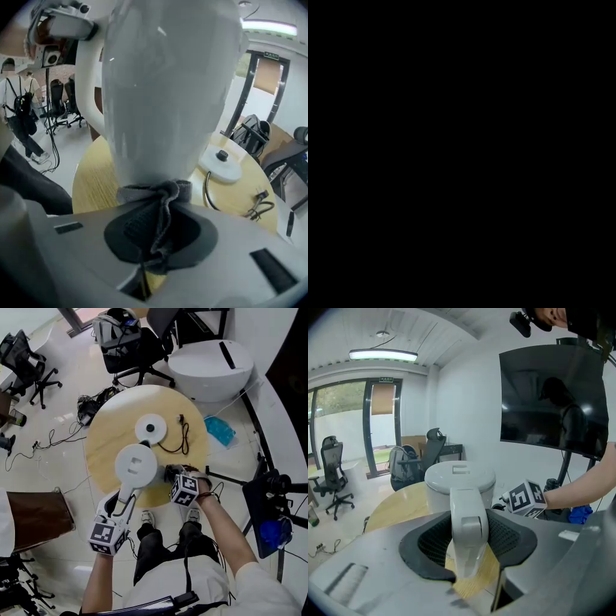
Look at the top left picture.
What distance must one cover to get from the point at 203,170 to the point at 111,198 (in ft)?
0.627

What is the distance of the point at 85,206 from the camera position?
0.110m

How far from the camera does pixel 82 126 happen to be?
1888 millimetres

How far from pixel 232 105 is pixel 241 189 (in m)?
2.680

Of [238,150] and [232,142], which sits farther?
[232,142]

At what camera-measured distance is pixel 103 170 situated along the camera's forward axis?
16.5cm

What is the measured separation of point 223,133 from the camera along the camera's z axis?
207.9cm

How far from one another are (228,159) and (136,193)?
25.9cm

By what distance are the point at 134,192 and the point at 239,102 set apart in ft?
9.144

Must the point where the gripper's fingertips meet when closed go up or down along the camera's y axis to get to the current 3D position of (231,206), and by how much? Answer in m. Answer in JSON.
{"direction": "down", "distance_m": 0.045}

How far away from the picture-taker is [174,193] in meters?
0.091

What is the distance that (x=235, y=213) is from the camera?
0.338 ft

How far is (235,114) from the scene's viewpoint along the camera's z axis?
5.329 feet

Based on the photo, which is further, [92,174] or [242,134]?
[242,134]

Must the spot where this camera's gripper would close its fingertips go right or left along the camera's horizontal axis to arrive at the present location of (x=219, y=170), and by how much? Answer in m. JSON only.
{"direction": "right", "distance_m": 0.145}

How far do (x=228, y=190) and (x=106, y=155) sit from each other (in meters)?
0.278

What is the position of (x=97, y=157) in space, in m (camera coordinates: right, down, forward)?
(-0.128, 0.008, 0.191)

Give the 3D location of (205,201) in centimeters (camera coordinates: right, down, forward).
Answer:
(8.5, 8.2, 12.8)

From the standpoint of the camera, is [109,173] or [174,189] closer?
[174,189]

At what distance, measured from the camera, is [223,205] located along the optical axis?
11.8 centimetres

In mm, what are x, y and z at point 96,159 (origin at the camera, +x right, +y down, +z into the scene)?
(-129, 12, 186)

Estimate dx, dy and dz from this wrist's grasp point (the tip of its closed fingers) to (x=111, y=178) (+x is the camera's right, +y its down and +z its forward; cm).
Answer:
(-8.1, -0.7, 4.5)

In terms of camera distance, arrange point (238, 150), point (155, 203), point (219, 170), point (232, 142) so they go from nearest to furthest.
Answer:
point (155, 203) < point (219, 170) < point (238, 150) < point (232, 142)

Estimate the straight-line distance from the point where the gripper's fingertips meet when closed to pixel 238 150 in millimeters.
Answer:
394

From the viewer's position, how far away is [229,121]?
183.8cm

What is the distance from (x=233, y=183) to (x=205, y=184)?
3.05 inches

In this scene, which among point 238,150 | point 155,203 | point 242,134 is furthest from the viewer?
point 242,134
